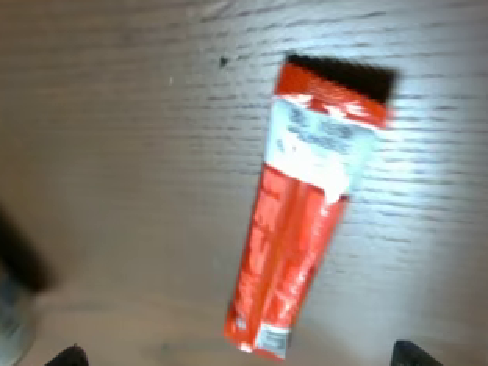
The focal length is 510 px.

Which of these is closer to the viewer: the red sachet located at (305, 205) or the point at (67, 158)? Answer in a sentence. The red sachet located at (305, 205) is closer.
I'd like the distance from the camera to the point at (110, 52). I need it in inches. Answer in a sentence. The point at (110, 52) sits about 6.5 in away.
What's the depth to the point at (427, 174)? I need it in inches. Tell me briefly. Depth: 6.2 in.
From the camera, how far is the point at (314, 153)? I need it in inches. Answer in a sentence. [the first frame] It's about 6.1 in away.
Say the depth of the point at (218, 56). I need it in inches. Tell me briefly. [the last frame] About 6.0 in from the camera.
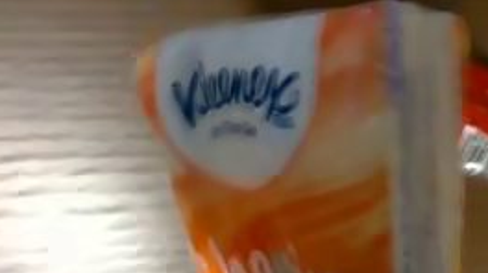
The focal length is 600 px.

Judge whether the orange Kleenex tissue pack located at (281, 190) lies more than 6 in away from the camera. No
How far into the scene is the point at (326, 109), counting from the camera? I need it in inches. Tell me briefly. About 3.3 in from the camera.
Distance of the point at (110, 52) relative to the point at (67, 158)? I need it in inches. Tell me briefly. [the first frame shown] Looks like 2.4 in.
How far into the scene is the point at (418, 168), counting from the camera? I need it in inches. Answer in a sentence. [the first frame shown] I'd say 6.2 in.
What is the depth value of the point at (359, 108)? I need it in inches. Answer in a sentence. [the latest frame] The camera is 3.2 in from the point at (359, 108).
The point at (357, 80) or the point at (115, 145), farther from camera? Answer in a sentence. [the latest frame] The point at (115, 145) is more distant.
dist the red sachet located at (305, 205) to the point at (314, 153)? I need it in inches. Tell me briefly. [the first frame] Approximately 0.8 in.
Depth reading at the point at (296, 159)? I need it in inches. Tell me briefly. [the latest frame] Estimated at 3.5 in.
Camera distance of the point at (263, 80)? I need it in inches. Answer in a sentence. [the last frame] That's 3.6 in.
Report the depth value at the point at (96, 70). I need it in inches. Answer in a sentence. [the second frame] It's 6.3 in away.
